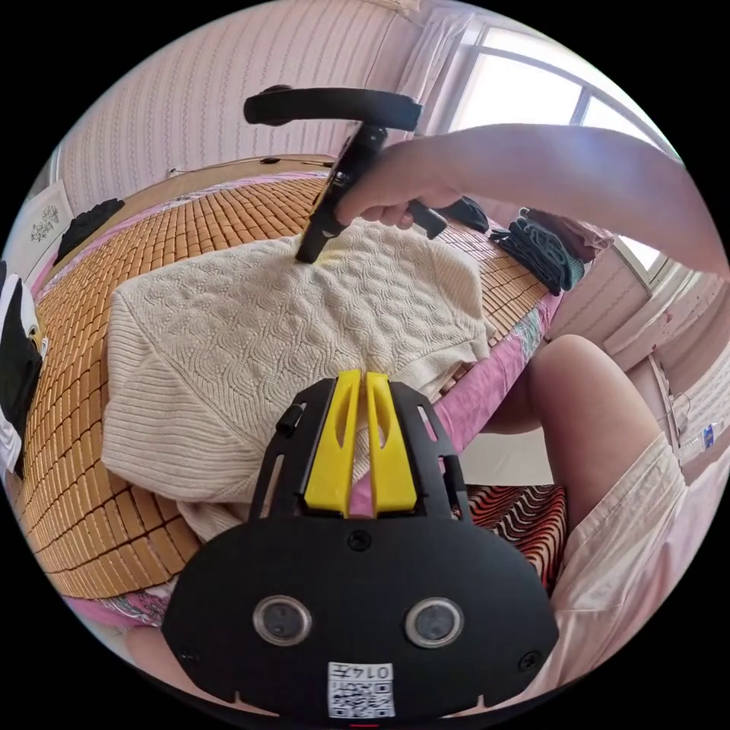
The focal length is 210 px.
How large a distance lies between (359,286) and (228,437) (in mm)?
225

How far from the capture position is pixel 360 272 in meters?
0.274

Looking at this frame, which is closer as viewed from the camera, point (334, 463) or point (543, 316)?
point (334, 463)

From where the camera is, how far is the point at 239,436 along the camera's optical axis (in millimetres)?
146

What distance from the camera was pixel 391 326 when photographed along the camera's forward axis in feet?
0.791

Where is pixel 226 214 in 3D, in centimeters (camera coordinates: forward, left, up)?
(37.1, 35.6, 39.3)

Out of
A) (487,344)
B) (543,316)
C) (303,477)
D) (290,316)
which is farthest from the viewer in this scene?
(543,316)

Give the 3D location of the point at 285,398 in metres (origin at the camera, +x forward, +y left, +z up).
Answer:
(0.172, 0.071, -0.022)

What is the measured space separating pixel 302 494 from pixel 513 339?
0.403 meters

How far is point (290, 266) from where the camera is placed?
0.808 ft

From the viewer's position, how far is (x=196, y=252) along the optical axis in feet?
0.906

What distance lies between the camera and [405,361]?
0.728 ft

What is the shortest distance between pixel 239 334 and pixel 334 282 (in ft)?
0.435

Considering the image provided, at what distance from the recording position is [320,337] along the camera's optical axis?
0.689 ft

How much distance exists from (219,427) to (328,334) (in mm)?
134

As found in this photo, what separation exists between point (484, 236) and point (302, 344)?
806 millimetres

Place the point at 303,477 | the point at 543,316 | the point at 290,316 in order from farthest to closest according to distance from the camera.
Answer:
the point at 543,316, the point at 290,316, the point at 303,477

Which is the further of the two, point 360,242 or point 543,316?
point 543,316

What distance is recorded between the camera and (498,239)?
1.974 feet

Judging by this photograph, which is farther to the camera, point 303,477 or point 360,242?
point 360,242

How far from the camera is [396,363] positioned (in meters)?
0.218

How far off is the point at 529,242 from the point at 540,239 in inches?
1.59

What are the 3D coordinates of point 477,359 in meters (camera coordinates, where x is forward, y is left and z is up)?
(0.258, -0.140, 0.017)
